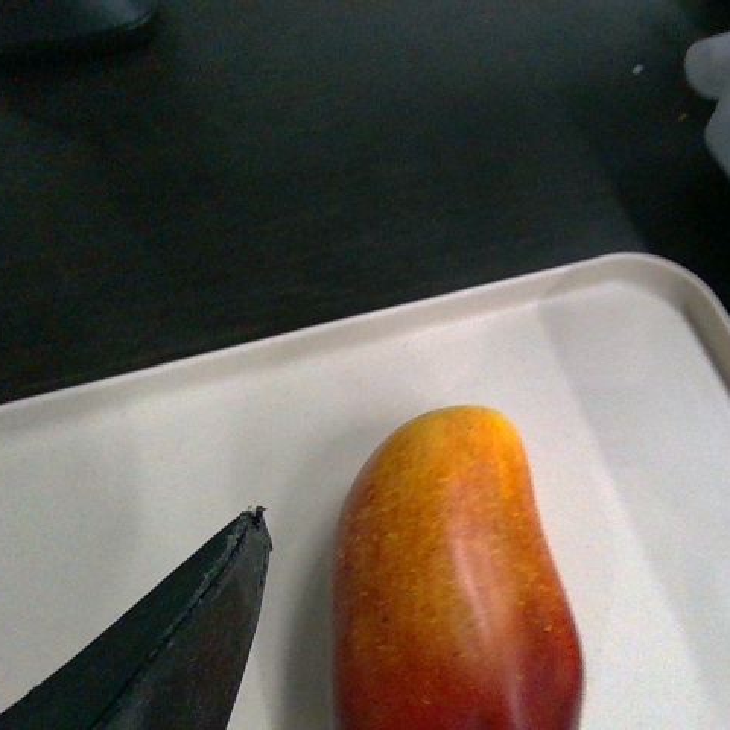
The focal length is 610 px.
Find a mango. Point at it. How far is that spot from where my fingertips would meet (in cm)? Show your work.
Where the fingertips would meet: at (510, 517), depth ≈ 10.0 cm
Mango: at (453, 622), depth ≈ 13.8 cm
Forward = object depth − fingertip depth = 13.8 − 10.0 = 3.8 cm
Right of the fingertips ≈ -0.9 cm
Down from the fingertips ≈ 3.3 cm
Straight-line distance = √(forward² + right² + down²) = √(3.8² + (-0.9)² + 3.3²) = 5.1 cm
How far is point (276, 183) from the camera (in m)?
0.276
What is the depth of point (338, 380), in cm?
22.8
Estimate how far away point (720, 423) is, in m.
0.224
